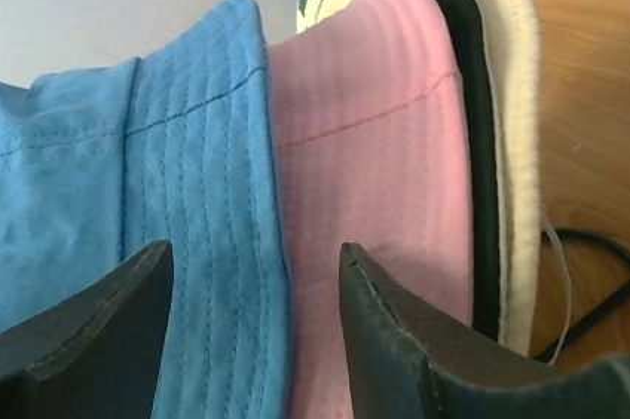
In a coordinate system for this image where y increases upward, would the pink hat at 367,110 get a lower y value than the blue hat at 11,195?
no
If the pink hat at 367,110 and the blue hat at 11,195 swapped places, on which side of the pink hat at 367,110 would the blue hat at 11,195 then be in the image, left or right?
right
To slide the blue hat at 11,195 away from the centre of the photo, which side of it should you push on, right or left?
right
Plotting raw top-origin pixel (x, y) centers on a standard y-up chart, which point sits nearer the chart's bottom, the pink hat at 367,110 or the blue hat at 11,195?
the pink hat
